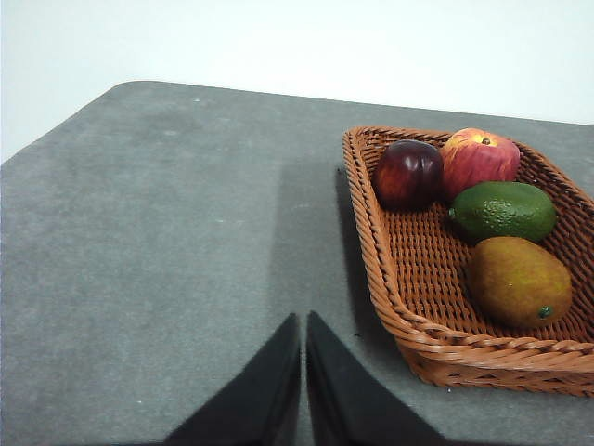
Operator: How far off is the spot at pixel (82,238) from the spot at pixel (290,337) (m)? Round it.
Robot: About 0.28 metres.
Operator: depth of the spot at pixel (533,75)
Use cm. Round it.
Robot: About 69 centimetres.
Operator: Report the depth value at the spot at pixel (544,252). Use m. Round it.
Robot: About 0.27 metres.
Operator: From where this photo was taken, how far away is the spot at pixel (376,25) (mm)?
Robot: About 643 millimetres.
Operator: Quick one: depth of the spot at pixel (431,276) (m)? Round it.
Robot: About 0.32 metres.
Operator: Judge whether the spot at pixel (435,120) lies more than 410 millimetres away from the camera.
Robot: Yep.
